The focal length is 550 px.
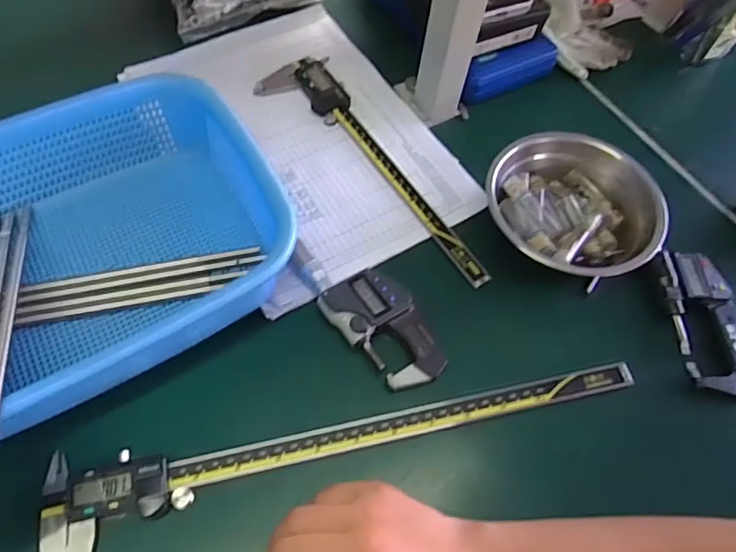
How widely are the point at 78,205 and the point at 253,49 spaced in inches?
8.80

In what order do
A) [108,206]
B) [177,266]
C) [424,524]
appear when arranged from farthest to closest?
[108,206]
[177,266]
[424,524]

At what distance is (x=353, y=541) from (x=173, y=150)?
33.8 cm

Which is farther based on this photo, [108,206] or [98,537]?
[108,206]

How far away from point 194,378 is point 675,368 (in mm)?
342

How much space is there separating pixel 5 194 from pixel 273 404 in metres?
0.267

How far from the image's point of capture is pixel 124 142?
17.34 inches

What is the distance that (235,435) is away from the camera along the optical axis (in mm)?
368

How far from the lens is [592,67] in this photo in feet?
1.752

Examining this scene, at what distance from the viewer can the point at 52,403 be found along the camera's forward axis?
0.344 m

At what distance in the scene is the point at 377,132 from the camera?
1.594 ft

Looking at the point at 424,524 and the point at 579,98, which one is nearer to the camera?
the point at 424,524

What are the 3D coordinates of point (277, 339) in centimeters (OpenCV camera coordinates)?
(-6.6, 4.6, 39.5)

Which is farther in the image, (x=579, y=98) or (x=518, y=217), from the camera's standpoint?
(x=579, y=98)

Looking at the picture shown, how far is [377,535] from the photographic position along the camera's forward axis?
27.8cm

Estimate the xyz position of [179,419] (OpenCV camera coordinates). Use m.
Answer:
(-0.128, 0.097, 0.368)

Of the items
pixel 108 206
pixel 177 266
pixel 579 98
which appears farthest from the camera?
pixel 579 98

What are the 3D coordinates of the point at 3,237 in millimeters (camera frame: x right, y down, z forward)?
(-269, -29, 393)

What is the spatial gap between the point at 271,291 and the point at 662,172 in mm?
376

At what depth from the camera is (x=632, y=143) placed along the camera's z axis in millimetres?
529

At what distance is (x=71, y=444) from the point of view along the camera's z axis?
34.7 cm

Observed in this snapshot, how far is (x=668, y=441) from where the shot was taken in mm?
425

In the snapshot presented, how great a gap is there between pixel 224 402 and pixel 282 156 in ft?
0.707
